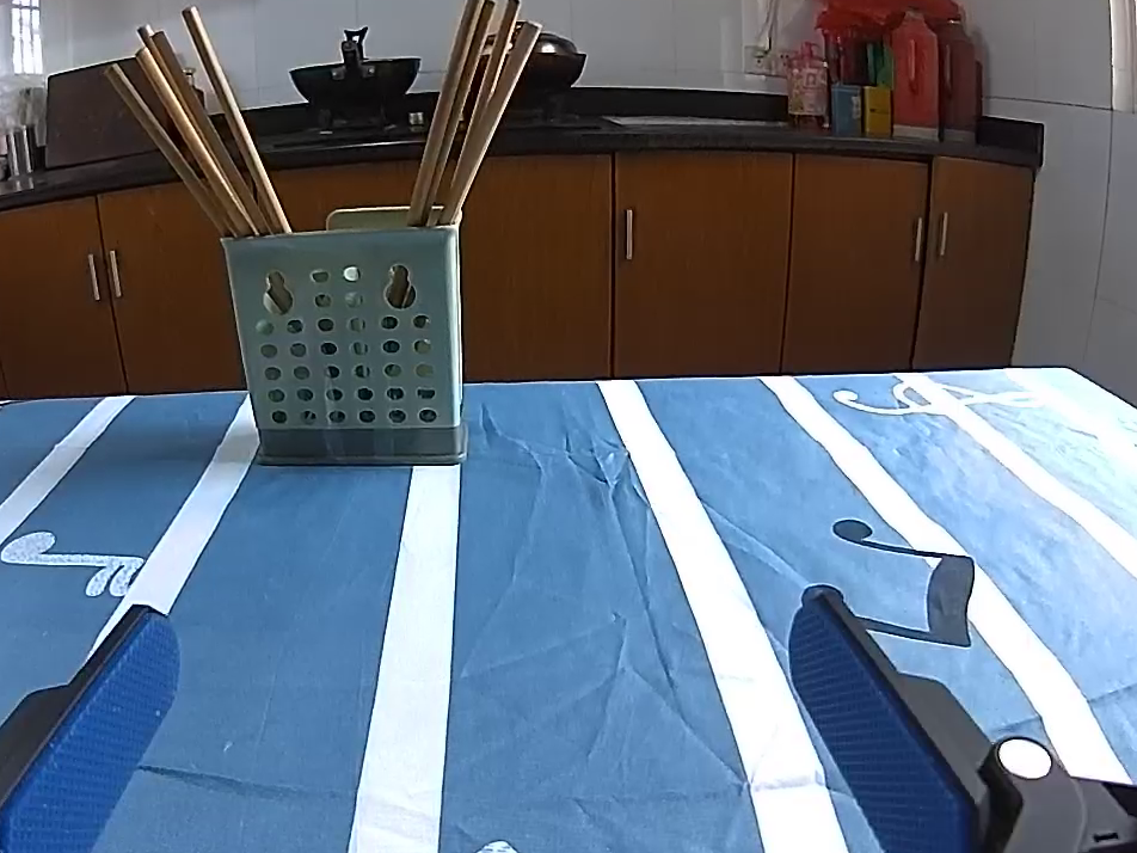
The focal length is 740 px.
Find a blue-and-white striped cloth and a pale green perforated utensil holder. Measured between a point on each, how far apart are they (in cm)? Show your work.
Blue-and-white striped cloth: at (484, 851), depth ≈ 19.7 cm
Pale green perforated utensil holder: at (351, 312), depth ≈ 40.3 cm
Gap in the image plane ≈ 20.1 cm
Depth gap = 40.3 - 19.7 = 20.6 cm
Straight-line distance = √(gap in the image plane² + depth gap²) = √(20.1² + 20.6²) = 28.8 cm
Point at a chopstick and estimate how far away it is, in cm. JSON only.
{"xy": [118, 79], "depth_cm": 31.9}
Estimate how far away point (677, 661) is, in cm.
27.4
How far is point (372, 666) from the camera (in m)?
0.279
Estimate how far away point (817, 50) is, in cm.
180.1
